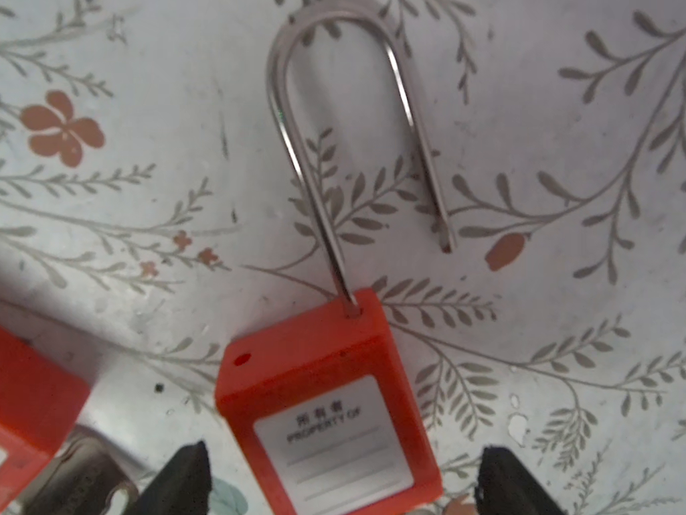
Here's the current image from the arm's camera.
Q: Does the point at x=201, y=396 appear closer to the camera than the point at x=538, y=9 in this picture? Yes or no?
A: no
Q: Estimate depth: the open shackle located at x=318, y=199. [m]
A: 0.102
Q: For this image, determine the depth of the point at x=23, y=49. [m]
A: 0.083
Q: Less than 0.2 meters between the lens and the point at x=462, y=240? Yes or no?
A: yes
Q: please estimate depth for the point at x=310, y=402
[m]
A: 0.097
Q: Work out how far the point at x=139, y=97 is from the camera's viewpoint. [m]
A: 0.089
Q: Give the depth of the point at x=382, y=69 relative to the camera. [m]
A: 0.092
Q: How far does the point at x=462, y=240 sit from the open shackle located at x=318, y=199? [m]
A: 0.037
